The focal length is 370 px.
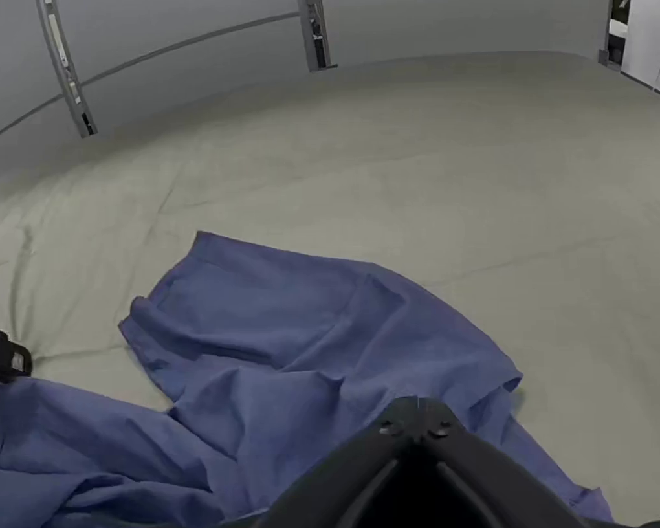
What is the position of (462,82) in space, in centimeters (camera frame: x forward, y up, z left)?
(62.4, 35.5, -24.4)

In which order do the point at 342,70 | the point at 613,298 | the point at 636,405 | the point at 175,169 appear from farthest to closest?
the point at 342,70 > the point at 175,169 > the point at 613,298 > the point at 636,405

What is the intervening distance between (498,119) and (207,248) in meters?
0.442

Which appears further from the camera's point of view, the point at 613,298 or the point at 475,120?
the point at 475,120

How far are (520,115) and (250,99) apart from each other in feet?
1.836

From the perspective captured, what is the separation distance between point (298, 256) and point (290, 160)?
0.209 metres

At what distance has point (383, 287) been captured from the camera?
0.930ft

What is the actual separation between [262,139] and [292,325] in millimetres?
385

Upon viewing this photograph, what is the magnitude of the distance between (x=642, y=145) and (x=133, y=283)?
0.691m

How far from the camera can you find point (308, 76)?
0.822 meters

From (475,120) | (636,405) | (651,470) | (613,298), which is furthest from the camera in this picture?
(475,120)

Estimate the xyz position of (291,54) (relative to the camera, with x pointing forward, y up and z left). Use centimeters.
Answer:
(119.7, 74.4, 17.0)

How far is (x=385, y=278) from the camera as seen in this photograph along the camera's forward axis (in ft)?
0.947

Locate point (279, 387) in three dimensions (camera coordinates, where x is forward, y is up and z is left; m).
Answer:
(0.240, -0.082, 0.036)

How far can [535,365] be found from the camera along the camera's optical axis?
0.218 m

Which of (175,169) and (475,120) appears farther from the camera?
(175,169)

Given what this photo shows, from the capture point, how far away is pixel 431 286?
289 millimetres

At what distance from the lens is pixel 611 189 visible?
32.3 cm

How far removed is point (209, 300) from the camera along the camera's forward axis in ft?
1.041

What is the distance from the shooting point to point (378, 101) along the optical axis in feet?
1.987

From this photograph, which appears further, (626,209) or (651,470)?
(626,209)

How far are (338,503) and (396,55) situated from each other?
1383mm

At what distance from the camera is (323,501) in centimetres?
6.5
